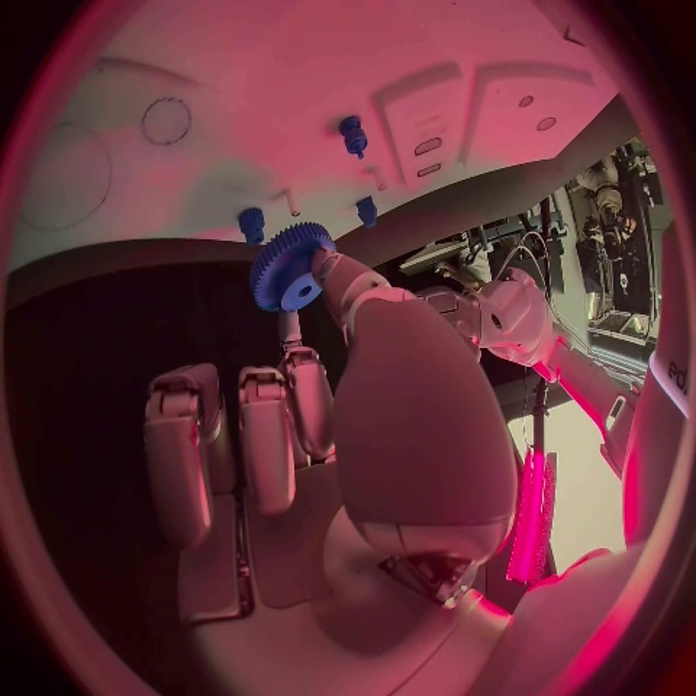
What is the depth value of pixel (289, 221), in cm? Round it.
18 cm.

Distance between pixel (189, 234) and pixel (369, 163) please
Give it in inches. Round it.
6 in.

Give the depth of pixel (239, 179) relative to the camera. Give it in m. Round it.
0.10 m.

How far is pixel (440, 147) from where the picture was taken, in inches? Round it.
4 in.

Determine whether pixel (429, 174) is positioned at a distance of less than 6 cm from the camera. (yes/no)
No.

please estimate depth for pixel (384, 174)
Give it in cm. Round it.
15 cm.

